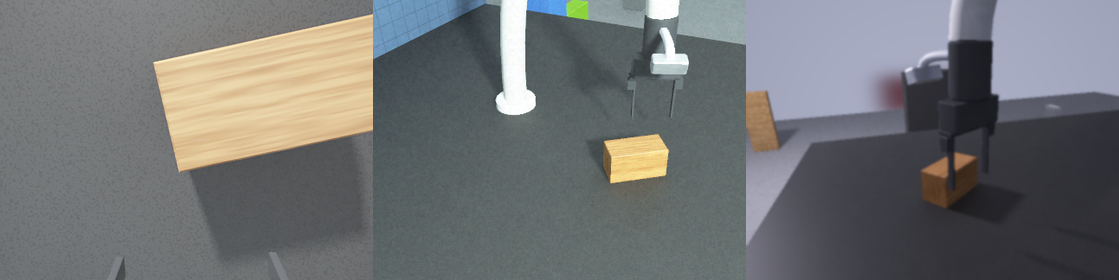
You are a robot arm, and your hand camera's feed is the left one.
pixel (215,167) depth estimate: 0.210 m
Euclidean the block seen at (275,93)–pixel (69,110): 0.129 m
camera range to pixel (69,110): 0.203 m
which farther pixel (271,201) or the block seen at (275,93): Pixel (271,201)
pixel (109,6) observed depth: 0.193 m
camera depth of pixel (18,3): 0.193 m
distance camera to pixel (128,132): 0.206 m
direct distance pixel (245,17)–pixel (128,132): 0.102 m
